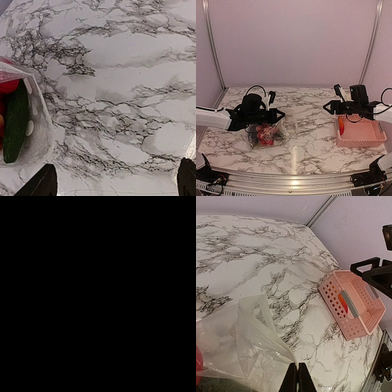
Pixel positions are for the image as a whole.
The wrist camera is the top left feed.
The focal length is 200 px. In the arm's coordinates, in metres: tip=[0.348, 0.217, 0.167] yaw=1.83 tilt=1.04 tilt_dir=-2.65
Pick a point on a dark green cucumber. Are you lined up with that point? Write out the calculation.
Dark green cucumber: pixel (16, 121)
Spot straight below the gripper: (162, 175)
Gap right in the picture ≈ -0.237 m
Gap up in the picture ≈ 0.089 m
Picture right, in the arm's axes = (cos(yaw), sin(yaw)) = (cos(1.83), sin(1.83)) = (-0.256, 0.967)
Picture up, in the arm's axes = (-sin(yaw), cos(yaw)) = (-0.967, -0.256)
Move = gap right × picture right + gap up × picture up = -0.237 × (-0.256, 0.967) + 0.089 × (-0.967, -0.256) = (-0.025, -0.252) m
Goal = tip + move = (0.348, 0.217) + (-0.025, -0.252) = (0.323, -0.035) m
Length of the move = √((-0.025)² + (-0.252)²) = 0.253 m
Lined up (within 0.02 m)? 0.253 ≥ 0.02, so no
